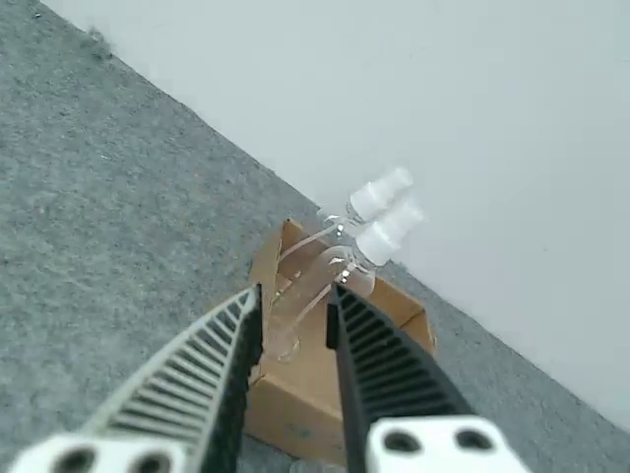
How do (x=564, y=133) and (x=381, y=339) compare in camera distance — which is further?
(x=564, y=133)

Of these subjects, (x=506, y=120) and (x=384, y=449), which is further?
(x=506, y=120)

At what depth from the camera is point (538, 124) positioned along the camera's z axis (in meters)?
0.437

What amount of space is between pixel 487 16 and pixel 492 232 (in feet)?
0.778

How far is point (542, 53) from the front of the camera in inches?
15.70

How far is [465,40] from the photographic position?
1.311ft

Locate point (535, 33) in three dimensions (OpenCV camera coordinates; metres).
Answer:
(0.195, -0.175, 0.390)

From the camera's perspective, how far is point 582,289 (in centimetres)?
57.0

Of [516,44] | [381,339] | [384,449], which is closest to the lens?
[384,449]

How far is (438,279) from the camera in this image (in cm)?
59.8

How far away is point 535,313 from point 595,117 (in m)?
0.281

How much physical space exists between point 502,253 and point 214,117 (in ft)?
1.218

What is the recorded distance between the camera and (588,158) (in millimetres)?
455

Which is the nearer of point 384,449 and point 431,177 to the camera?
point 384,449

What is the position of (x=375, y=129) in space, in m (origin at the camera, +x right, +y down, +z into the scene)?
(0.069, -0.109, 0.464)

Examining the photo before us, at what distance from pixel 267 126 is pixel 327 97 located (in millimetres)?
72

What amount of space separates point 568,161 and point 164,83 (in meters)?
0.421

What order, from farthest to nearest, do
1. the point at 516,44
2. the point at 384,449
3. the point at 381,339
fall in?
the point at 516,44 → the point at 381,339 → the point at 384,449

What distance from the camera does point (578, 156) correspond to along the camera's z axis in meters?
0.454

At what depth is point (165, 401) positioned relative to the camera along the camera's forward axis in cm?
8.2

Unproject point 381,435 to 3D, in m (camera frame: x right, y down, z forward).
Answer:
(0.012, 0.034, 0.077)

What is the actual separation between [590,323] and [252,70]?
54.9 cm

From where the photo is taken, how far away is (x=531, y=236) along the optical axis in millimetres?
522
